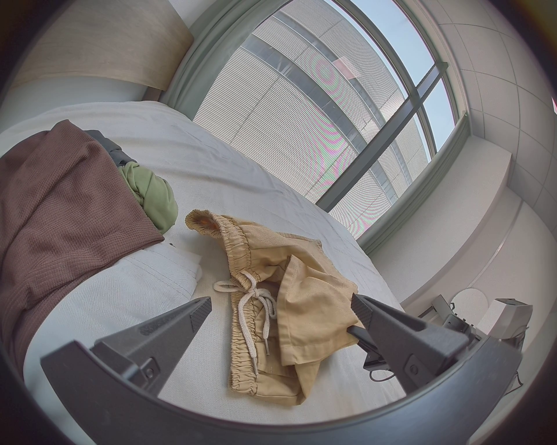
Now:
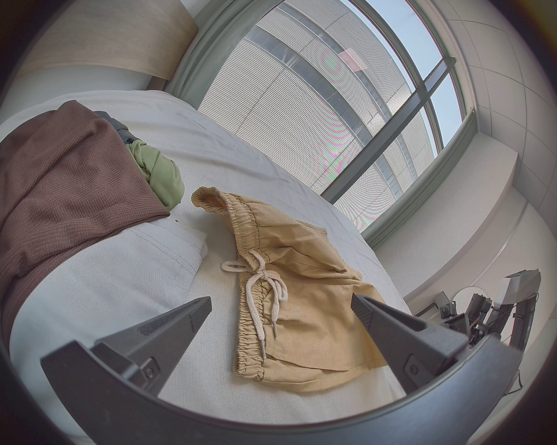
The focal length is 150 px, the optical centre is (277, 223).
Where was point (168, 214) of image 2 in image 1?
[162, 239]
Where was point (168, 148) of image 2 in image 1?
[162, 165]
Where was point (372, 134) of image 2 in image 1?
[366, 140]
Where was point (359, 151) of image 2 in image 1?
[354, 158]
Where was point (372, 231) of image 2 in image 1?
[369, 236]
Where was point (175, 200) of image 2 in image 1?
[169, 223]
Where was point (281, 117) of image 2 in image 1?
[276, 126]
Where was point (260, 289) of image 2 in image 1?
[252, 308]
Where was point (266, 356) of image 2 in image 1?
[259, 372]
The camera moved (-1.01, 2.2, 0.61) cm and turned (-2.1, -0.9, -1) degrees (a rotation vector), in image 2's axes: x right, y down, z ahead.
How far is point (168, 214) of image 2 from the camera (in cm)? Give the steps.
In image 1: (162, 239)
Lens distortion: too large to triangulate
Depth by eye ≈ 15.3 cm
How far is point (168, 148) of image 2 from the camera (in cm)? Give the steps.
In image 1: (162, 165)
Lens distortion: too large to triangulate
Depth by eye ≈ 26.6 cm
